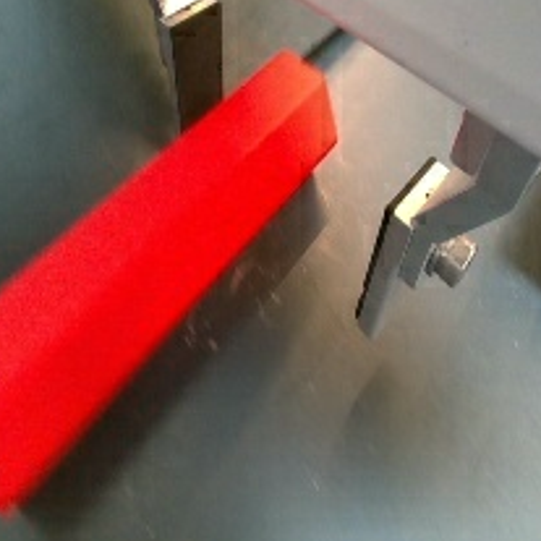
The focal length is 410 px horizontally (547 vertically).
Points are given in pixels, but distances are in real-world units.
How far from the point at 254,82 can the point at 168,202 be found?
2.13 inches

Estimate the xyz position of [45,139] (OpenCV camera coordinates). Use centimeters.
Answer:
(-7.9, -3.5, 14.1)

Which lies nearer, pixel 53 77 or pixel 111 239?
pixel 111 239

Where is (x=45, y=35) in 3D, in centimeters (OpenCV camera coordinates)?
(-8.0, -6.3, 14.3)

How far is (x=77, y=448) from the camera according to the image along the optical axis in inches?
4.87

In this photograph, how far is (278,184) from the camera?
154 mm

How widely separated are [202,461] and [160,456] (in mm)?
13

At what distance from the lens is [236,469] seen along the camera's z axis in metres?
0.124

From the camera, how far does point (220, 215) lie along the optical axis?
136 mm

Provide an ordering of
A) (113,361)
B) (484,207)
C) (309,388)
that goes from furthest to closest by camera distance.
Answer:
(309,388)
(113,361)
(484,207)

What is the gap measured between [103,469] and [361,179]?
0.451 feet

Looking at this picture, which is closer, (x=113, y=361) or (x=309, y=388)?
(x=113, y=361)

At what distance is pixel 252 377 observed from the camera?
139mm

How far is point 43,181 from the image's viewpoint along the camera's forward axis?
0.139 meters

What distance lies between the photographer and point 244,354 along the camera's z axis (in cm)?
14.3

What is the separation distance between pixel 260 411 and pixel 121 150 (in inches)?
3.56

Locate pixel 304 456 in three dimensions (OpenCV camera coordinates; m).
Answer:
(0.011, 0.044, 0.127)

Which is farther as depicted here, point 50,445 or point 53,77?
point 53,77

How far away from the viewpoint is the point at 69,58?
0.147m

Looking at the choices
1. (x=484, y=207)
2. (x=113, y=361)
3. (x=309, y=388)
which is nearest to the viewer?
(x=484, y=207)

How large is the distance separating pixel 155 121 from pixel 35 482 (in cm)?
10.7

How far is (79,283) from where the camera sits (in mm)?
112

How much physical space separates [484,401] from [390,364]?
3.2 centimetres
